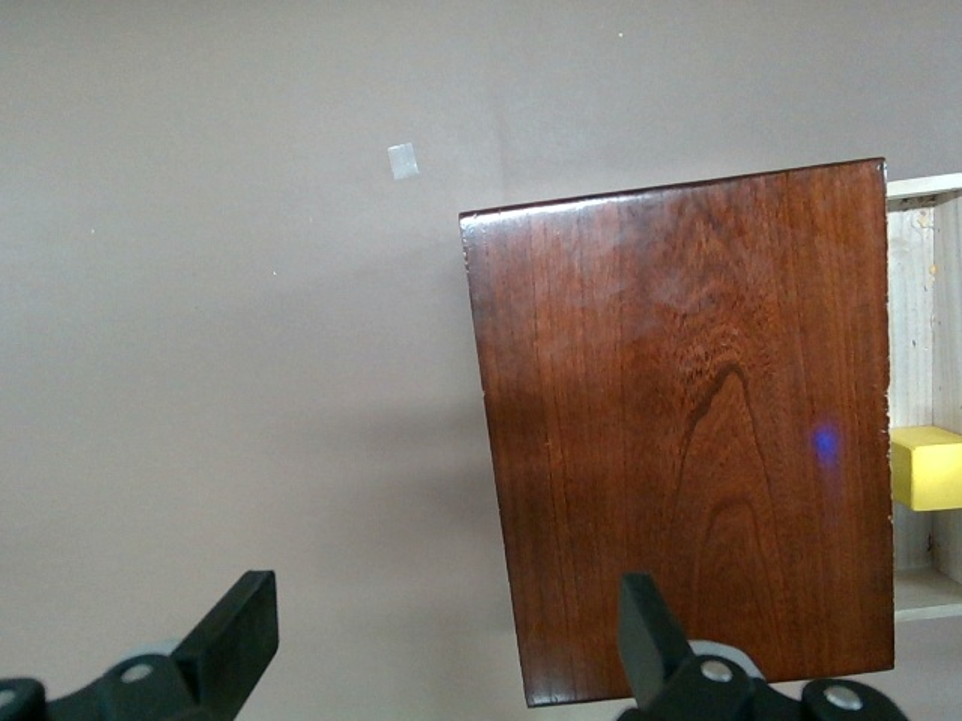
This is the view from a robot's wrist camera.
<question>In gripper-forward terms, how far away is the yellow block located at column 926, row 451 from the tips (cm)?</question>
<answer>24.6 cm</answer>
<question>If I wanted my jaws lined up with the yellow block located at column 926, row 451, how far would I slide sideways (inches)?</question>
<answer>12.7 in right</answer>
